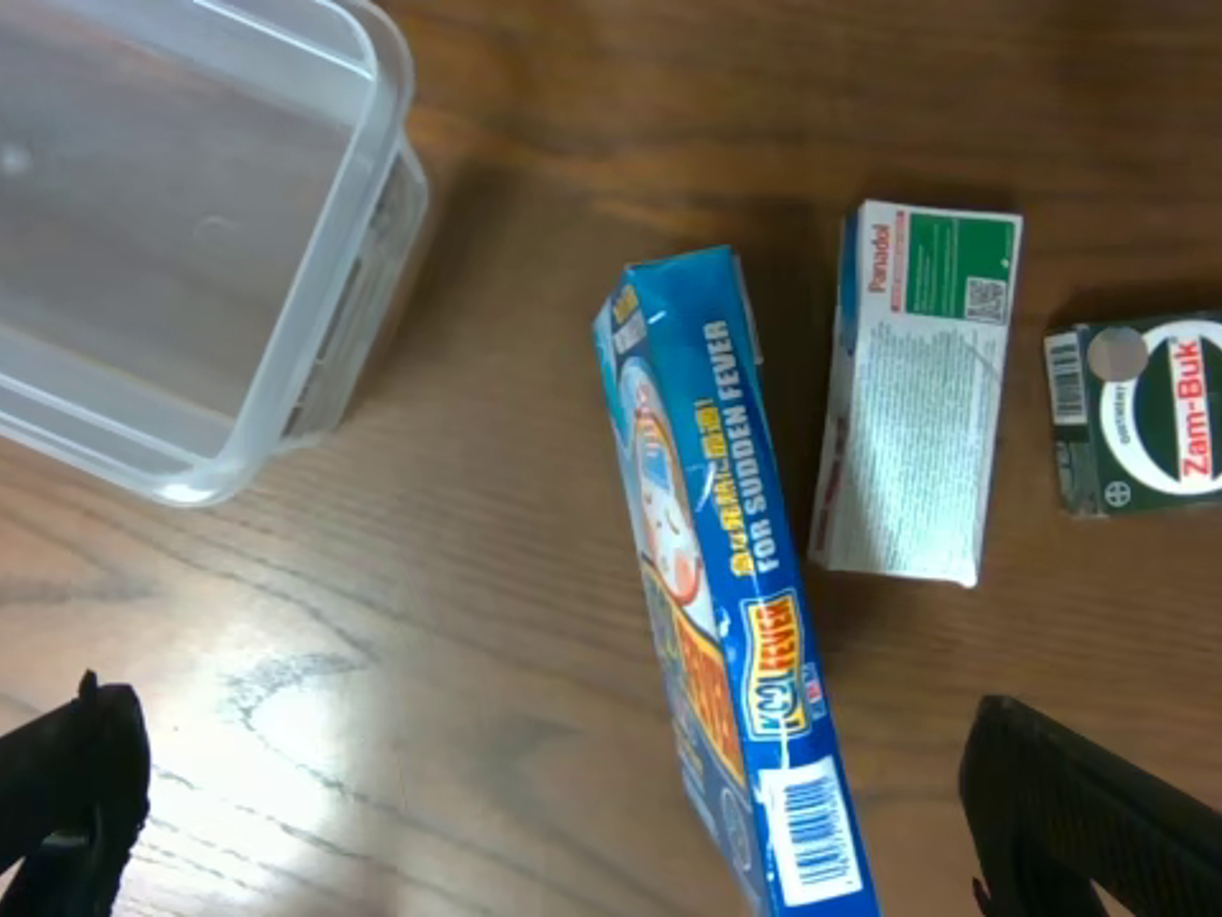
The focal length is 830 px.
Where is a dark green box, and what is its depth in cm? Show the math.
Pixel: (1174, 436)
Endpoints: (1161, 318), (1182, 506)
Apparent size = sqrt((1182 - 1161)**2 + (506 - 318)**2) = 189 px
Real size ~ 6.0 cm
Distance = focal length * real size / apparent size = 830 * 6.0 / 189 = 26.3 cm
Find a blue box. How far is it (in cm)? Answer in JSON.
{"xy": [759, 762], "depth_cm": 19.2}
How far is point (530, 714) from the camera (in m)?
0.299
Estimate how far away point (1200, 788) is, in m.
0.289
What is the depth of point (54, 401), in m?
0.297
